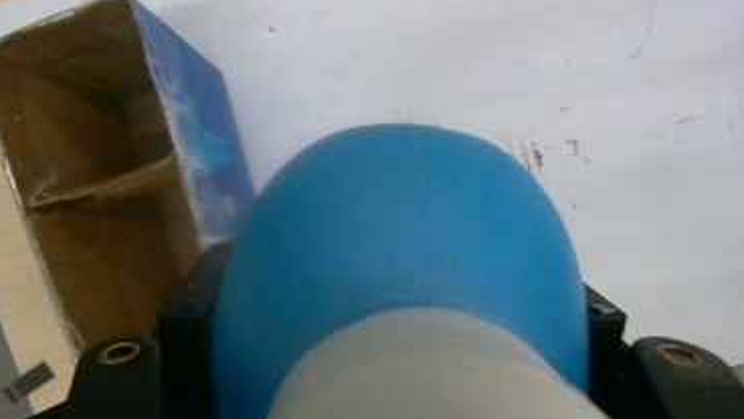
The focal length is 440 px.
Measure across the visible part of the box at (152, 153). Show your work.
Actual span ≈ 16.9 cm
Endpoints: (19, 206), (232, 123)
Span in pixels = √((232 − 19)² + (206 − 123)²) = 229 px
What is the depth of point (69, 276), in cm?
27.8
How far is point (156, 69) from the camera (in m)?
0.240
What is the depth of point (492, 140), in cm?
39.7
